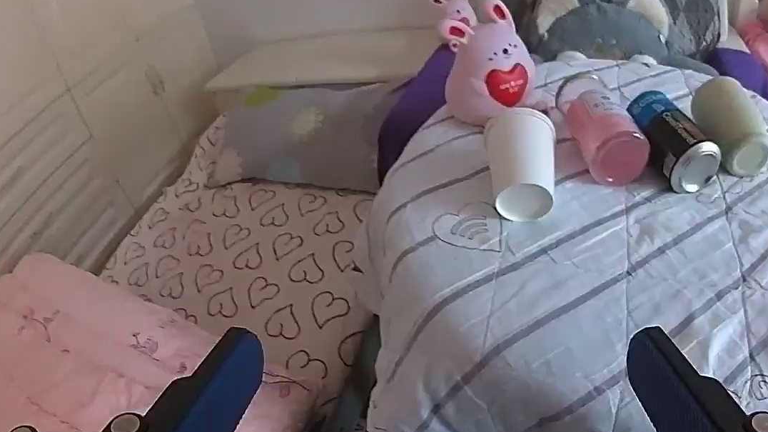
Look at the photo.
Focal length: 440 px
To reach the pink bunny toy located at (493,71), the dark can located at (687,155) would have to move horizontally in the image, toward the left.
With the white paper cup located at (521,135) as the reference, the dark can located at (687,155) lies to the right in the picture.
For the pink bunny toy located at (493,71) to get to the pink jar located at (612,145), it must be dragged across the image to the right.
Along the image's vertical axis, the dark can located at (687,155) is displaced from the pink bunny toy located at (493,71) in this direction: down.
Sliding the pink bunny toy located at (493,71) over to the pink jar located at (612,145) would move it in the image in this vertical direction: down.
